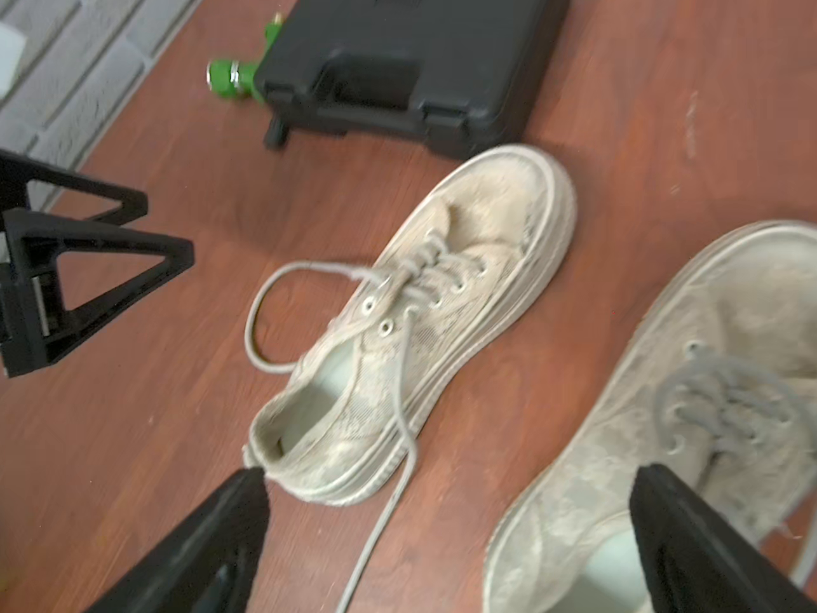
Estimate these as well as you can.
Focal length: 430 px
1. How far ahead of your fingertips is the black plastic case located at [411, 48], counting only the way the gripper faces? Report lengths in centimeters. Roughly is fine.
28 cm
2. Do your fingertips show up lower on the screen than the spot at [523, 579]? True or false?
False
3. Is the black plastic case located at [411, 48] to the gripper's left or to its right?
Left
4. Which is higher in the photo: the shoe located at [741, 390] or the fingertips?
The shoe located at [741, 390]
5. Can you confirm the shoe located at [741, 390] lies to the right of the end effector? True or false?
True
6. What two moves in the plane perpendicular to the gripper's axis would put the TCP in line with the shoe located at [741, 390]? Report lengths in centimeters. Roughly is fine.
13 cm right, then 5 cm down
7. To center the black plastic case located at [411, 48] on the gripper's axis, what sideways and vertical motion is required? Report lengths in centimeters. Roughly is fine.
3 cm left, then 7 cm up
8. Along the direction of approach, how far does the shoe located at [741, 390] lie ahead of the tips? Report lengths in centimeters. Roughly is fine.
8 cm
